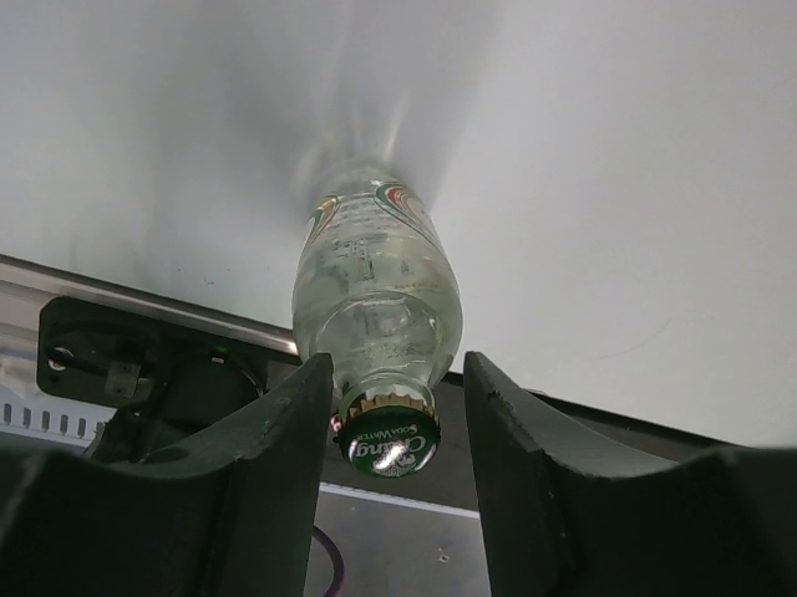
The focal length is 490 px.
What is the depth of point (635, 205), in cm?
28.4
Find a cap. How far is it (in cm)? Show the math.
Location: (389, 438)
Edges: (339, 435), (440, 435)
Span in pixels = 440 - 339 = 101 px
True span ≈ 2.8 cm
Depth = focal length * true span / span in pixels = 490 * 2.8 / 101 = 13.6 cm
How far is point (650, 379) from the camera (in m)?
0.358
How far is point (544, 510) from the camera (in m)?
0.066
